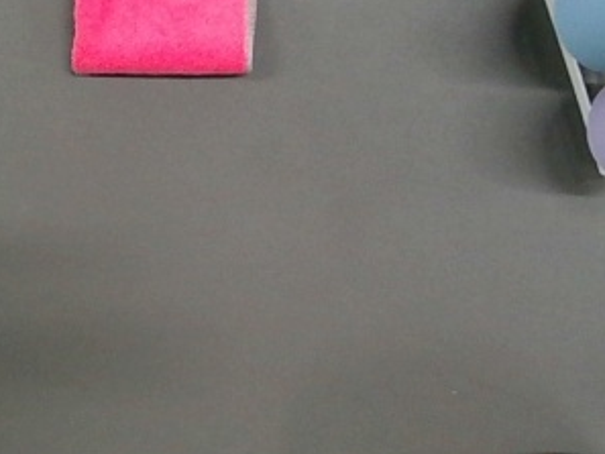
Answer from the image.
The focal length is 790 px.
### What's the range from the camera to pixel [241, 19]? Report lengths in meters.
0.520

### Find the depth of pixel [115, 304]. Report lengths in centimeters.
57.4

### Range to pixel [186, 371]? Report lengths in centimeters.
59.3

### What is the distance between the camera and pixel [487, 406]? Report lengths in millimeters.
629

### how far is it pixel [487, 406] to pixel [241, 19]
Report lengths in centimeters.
34.6

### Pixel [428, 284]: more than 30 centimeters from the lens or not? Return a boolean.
true

